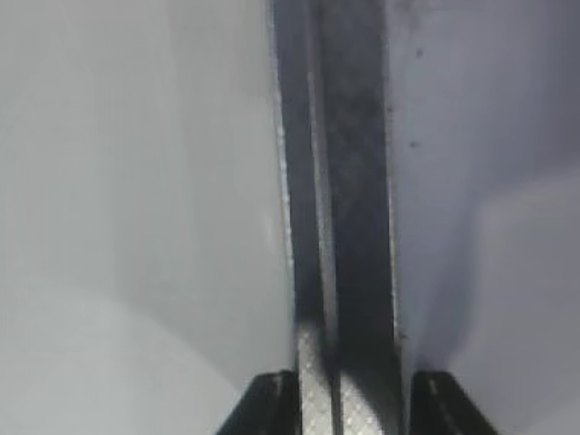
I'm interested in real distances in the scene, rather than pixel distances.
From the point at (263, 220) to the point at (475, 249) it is 3.2 cm.
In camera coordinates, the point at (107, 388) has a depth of 11.6 cm.
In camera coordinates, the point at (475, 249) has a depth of 10.9 cm.
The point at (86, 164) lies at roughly 10.9 cm from the camera.
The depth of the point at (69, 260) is 11.2 cm.
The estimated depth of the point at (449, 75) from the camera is 10.4 cm.
